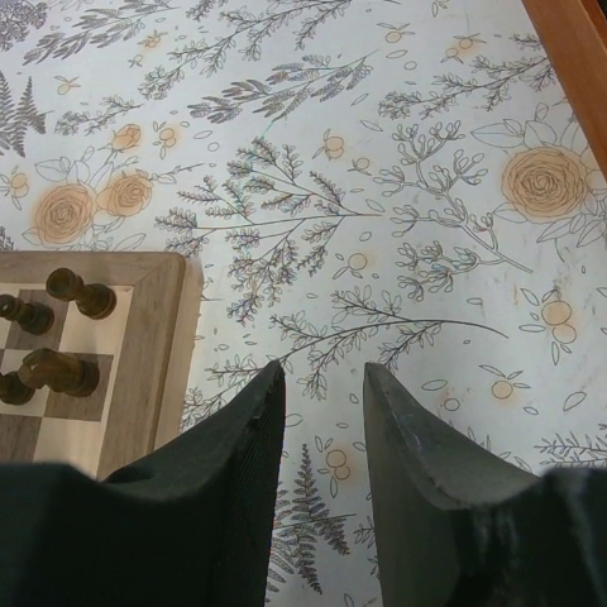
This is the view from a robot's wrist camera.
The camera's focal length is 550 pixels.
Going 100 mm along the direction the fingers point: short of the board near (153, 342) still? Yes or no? No.
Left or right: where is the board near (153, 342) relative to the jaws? left
